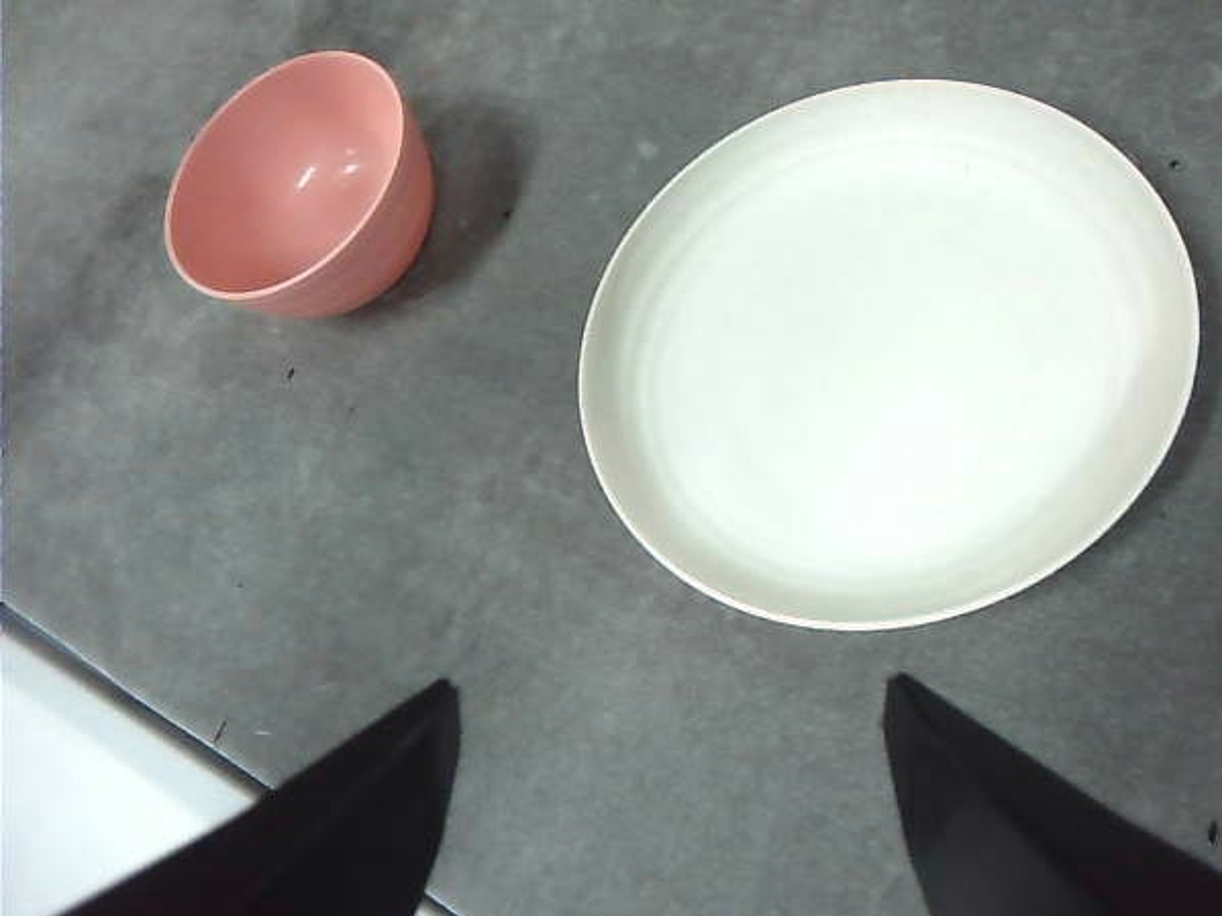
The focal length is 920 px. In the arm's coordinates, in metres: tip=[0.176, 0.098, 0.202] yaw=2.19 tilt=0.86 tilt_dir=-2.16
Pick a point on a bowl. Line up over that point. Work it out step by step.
Bowl: pixel (296, 180)
Where the gripper would land: (891, 813)
Gap right in the picture: about -0.238 m
Gap up in the picture: about 0.276 m
Picture right, in the arm's axes = (cos(yaw), sin(yaw)) = (cos(2.19), sin(2.19)) = (-0.580, 0.814)
Picture up, in the arm's axes = (-sin(yaw), cos(yaw)) = (-0.814, -0.580)
Move = gap right * picture right + gap up * picture up = -0.238 * (-0.580, 0.814) + 0.276 * (-0.814, -0.580) = (-0.087, -0.354) m
Target = tip + move = (0.176, 0.098) + (-0.087, -0.354) = (0.089, -0.256) m
Distance to move = sqrt((-0.087)^2 + (-0.354)^2) = 0.365 m
Already lined up (within 0.02 m)? 0.365 >= 0.02, so no
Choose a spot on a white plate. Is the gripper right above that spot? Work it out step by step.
White plate: pixel (890, 347)
Where the gripper would land: (891, 813)
Gap right in the picture: about 0.015 m
Gap up in the picture: about 0.154 m
Picture right, in the arm's axes = (cos(yaw), sin(yaw)) = (cos(2.19), sin(2.19)) = (-0.580, 0.814)
Picture up, in the arm's axes = (-sin(yaw), cos(yaw)) = (-0.814, -0.580)
Move = gap right * picture right + gap up * picture up = 0.015 * (-0.580, 0.814) + 0.154 * (-0.814, -0.580) = (-0.134, -0.077) m
Target = tip + move = (0.176, 0.098) + (-0.134, -0.077) = (0.042, 0.021) m
Distance to move = sqrt((-0.134)^2 + (-0.077)^2) = 0.155 m
Lined up (within 0.02 m)? 0.155 >= 0.02, so no
